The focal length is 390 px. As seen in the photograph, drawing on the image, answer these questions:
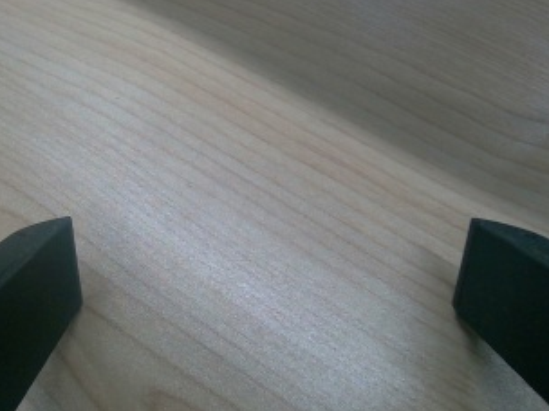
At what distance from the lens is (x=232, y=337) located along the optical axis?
0.401 ft

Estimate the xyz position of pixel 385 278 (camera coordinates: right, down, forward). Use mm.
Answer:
(37, 25, 137)

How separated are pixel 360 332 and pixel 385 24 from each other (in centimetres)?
14.6

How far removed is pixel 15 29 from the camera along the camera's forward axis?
6.79 inches

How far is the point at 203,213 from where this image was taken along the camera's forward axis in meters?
0.140

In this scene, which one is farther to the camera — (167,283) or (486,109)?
(486,109)

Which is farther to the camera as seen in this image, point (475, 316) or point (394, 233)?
point (394, 233)

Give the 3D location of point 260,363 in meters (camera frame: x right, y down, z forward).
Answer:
(-0.004, 0.048, 0.120)

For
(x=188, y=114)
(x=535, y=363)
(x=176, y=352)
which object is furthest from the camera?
(x=188, y=114)

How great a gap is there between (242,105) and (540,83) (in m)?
0.132

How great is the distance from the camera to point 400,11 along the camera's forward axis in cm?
20.0

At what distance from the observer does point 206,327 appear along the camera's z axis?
4.83 inches

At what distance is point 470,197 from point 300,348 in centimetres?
8.6

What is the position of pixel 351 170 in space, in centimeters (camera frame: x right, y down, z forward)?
(2.9, -1.4, 15.5)

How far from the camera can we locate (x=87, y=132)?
15.1 centimetres

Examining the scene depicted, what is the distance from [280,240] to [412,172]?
0.060m

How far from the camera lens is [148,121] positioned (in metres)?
0.155

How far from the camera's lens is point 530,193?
159 mm

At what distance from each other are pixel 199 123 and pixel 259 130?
2.4cm

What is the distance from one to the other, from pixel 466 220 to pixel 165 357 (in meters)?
0.116

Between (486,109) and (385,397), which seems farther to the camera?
(486,109)

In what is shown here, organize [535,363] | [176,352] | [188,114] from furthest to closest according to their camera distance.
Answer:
1. [188,114]
2. [176,352]
3. [535,363]

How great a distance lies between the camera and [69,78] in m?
0.163
